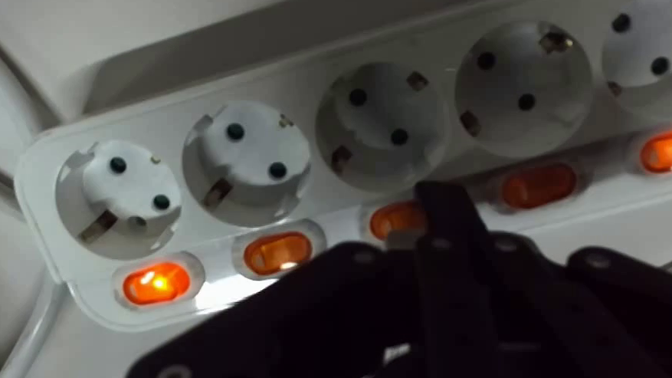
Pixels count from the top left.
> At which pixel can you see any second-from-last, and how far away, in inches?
x=277, y=253, 7.1 in
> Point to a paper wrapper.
I can't find the paper wrapper in this picture.
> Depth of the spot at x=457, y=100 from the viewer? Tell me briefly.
Maybe 6.5 in.
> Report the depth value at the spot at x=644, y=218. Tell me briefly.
Somewhere near 9.1 in.
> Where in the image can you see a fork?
I can't tell, because I don't see any fork.
